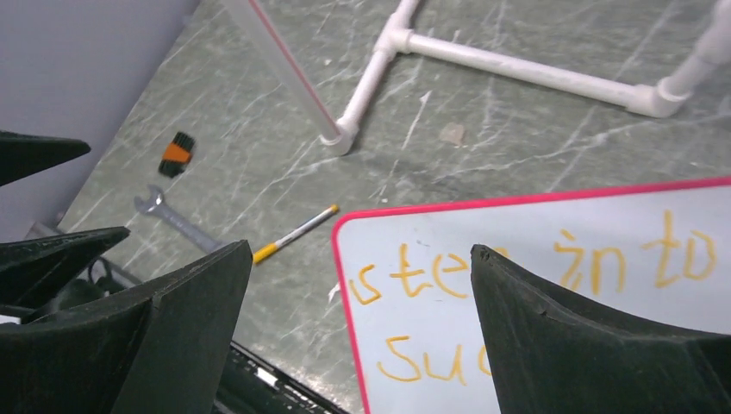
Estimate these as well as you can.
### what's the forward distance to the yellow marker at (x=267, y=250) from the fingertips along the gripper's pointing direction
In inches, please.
8.1 inches.

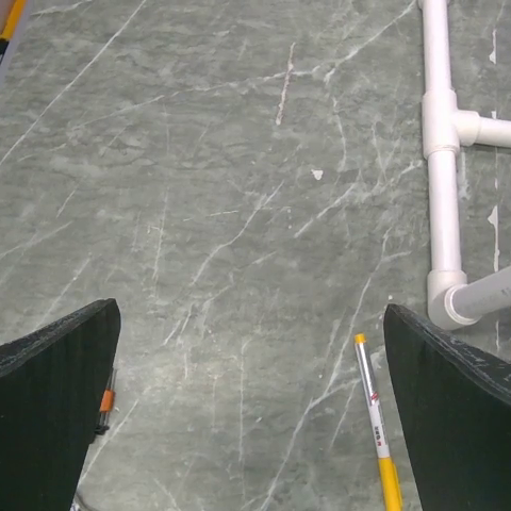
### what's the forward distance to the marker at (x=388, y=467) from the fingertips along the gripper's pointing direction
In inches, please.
0.8 inches.

